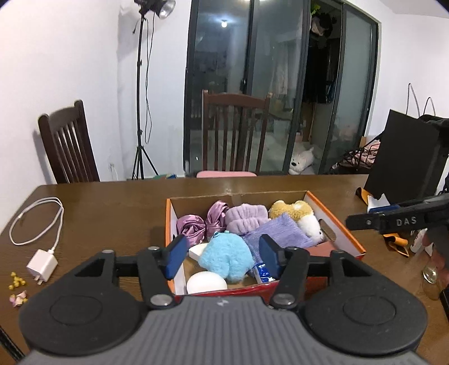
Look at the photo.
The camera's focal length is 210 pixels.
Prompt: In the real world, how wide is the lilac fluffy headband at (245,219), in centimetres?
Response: 5.6 centimetres.

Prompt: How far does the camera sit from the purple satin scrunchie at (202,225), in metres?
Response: 0.401 metres.

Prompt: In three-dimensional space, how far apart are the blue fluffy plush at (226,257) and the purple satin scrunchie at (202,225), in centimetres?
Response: 9.9 centimetres.

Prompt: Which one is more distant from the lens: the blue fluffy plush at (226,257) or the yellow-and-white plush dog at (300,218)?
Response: The yellow-and-white plush dog.

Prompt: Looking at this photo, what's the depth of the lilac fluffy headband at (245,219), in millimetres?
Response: 401 millimetres.

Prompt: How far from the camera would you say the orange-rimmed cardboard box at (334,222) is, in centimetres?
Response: 38.3 centimetres.

